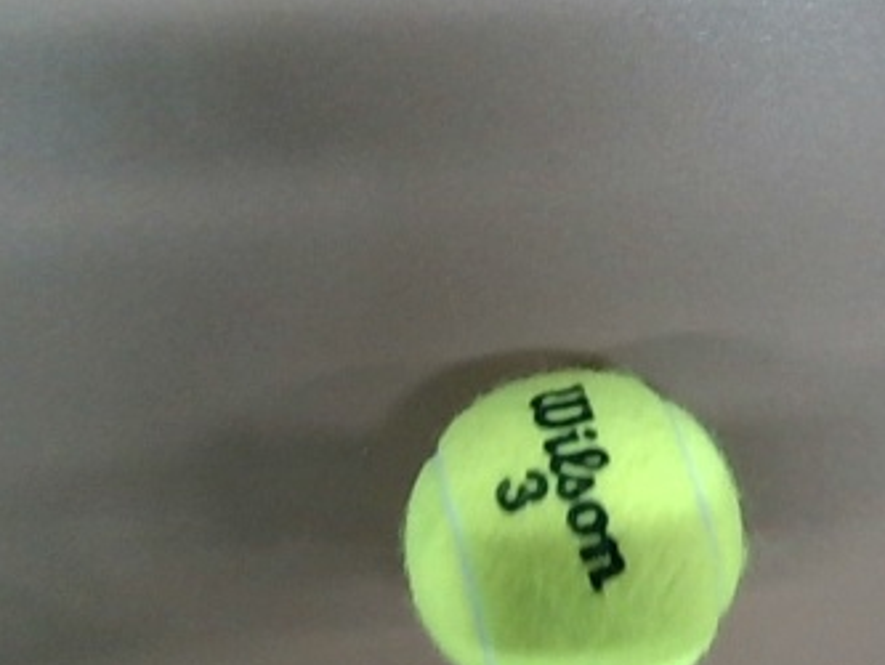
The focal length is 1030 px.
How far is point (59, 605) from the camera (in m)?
0.246
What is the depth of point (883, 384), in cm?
23.7
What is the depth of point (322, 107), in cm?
21.5
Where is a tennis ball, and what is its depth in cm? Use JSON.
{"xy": [575, 520], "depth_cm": 18.5}
